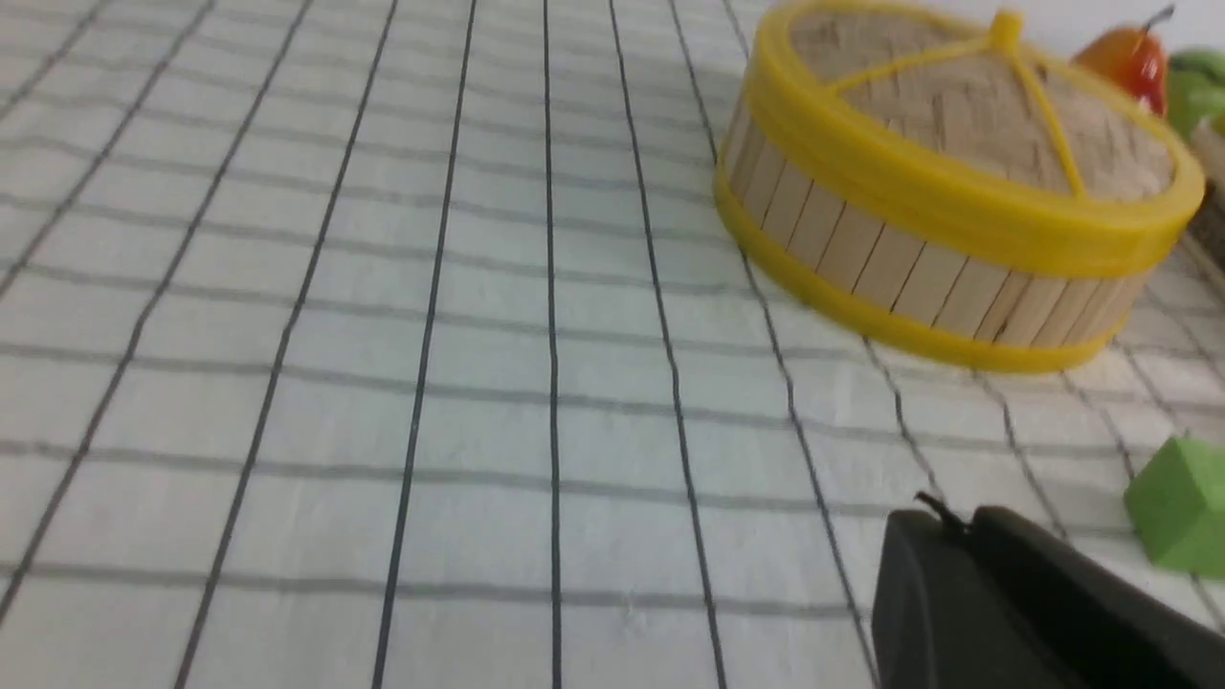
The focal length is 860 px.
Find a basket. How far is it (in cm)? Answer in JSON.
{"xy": [889, 258], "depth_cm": 37.1}
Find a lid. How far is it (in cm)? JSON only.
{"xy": [966, 116], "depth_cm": 37.1}
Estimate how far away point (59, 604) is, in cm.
22.3
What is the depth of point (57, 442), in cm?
25.9
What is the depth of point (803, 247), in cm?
39.1
